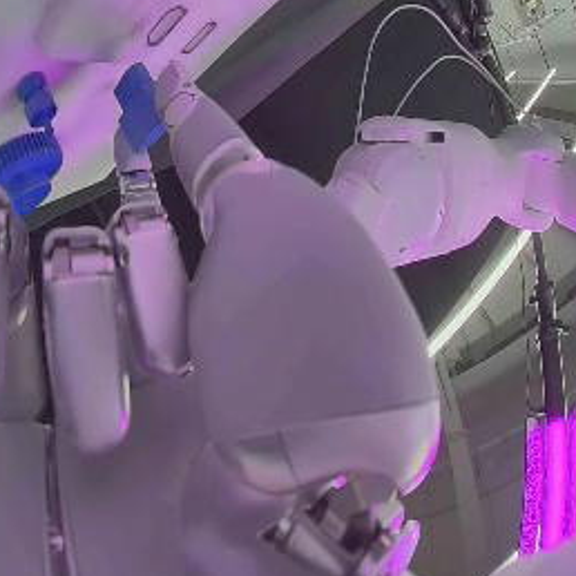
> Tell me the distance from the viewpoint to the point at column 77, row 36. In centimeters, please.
7.5 centimeters
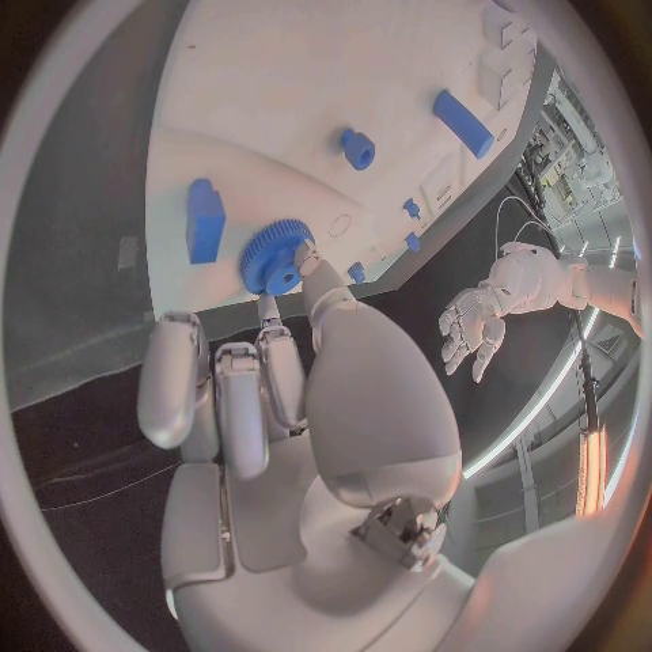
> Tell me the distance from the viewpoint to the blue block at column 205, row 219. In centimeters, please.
5.6 centimeters
